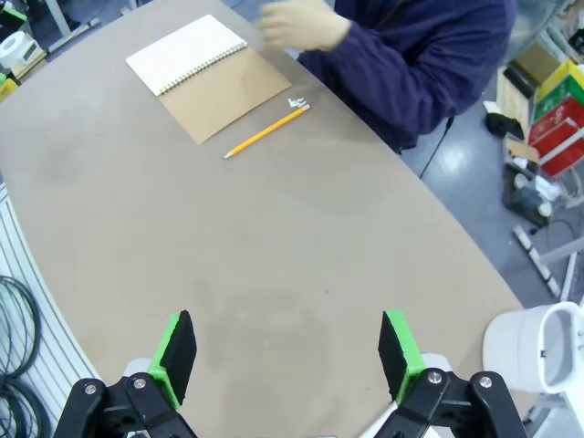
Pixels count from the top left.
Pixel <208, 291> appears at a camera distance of 17.6 in.
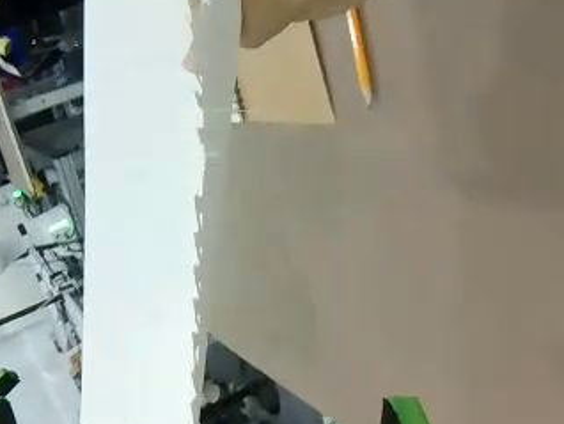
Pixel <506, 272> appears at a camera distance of 15.1 in.
